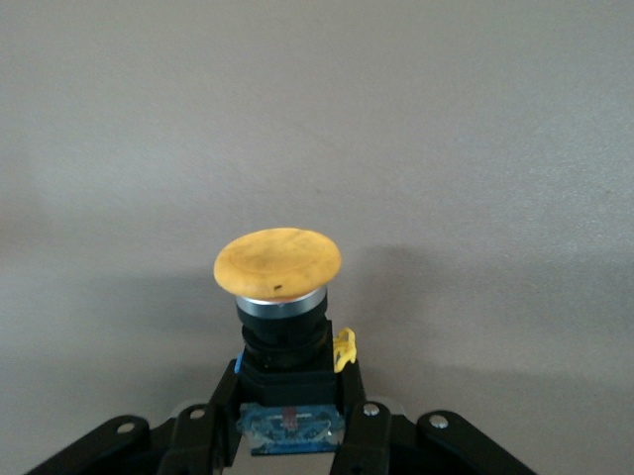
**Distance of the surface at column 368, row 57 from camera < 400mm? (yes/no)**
Yes

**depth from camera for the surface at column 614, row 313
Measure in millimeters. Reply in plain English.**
The surface at column 614, row 313 lies at roughly 161mm from the camera.

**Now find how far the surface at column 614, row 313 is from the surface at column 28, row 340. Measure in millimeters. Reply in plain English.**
The segment joining the surface at column 28, row 340 and the surface at column 614, row 313 has a length of 313mm.

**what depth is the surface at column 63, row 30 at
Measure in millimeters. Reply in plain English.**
The distance between the lens and the surface at column 63, row 30 is 226mm.

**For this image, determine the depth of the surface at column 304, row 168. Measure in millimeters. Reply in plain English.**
In this image, the depth of the surface at column 304, row 168 is roughly 191mm.

